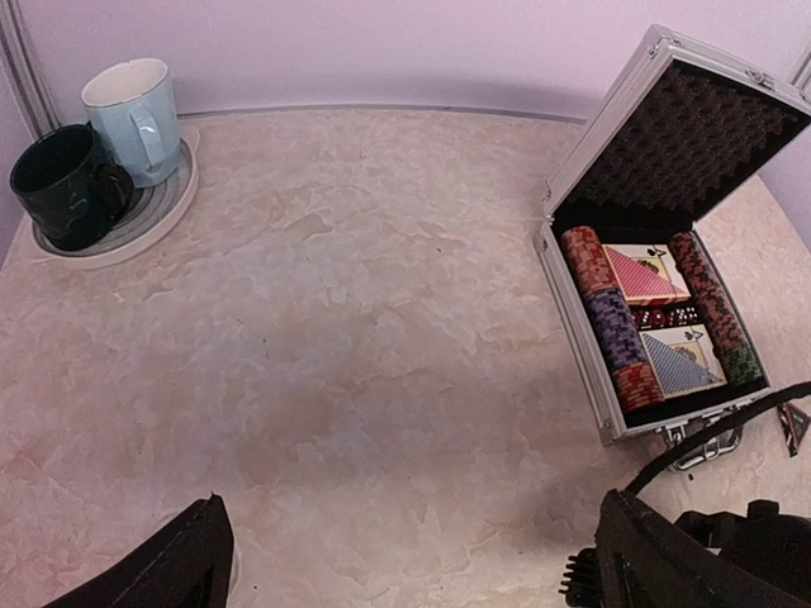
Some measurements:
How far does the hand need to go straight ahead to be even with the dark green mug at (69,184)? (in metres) 0.229 metres.
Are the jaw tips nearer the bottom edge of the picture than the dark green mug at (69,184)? Yes.
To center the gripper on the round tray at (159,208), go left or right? Left.
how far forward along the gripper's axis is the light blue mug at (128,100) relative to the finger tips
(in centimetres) 26.6 centimetres.
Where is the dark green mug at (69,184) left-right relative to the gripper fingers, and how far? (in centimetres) Left 26.8 centimetres.
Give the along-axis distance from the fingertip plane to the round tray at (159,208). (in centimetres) 31.2 centimetres.
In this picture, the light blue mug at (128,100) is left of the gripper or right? Left.
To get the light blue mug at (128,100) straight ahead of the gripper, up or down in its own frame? Up.
